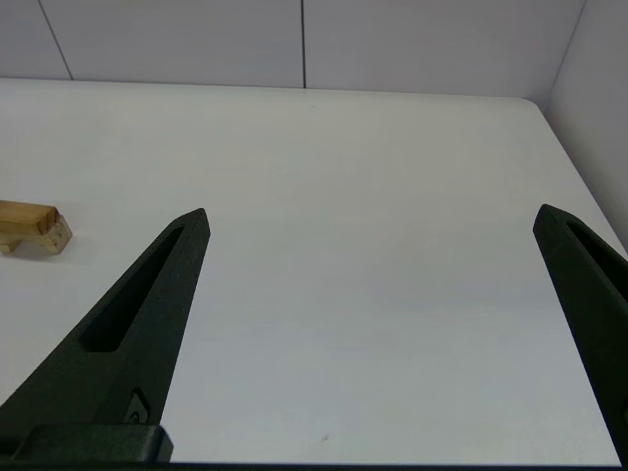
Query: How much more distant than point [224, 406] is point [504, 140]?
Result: Just about 279mm.
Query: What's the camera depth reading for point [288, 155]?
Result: The camera is 575mm from point [288, 155].
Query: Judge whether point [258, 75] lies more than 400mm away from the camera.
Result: Yes
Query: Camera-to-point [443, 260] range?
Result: I'd estimate 428mm.
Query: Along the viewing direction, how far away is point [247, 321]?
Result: Roughly 377mm.
